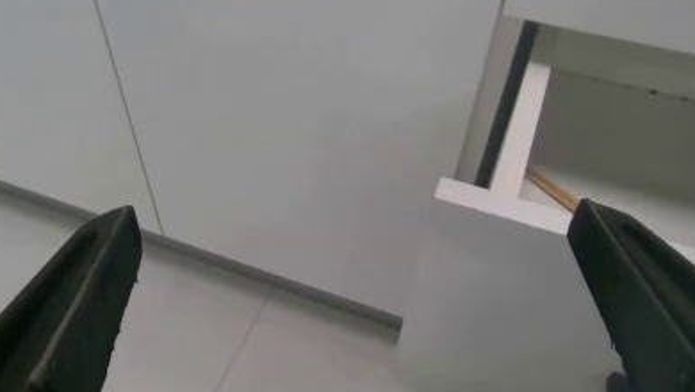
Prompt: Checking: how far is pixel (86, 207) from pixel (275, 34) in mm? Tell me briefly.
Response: My estimate is 467 millimeters.

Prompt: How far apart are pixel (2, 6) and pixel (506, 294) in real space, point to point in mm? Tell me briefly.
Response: ~610 millimeters

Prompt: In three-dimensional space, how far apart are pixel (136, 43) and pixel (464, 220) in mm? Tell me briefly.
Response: Roughly 434 millimeters in a straight line.

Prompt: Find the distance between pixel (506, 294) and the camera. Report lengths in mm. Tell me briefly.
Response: It's about 355 millimeters away.

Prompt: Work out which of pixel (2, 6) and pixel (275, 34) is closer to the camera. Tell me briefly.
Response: Pixel (275, 34) is in front.

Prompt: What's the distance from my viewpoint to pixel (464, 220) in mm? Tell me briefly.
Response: It's 328 millimeters away.

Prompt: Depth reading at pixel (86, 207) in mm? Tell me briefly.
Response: That's 848 millimeters.

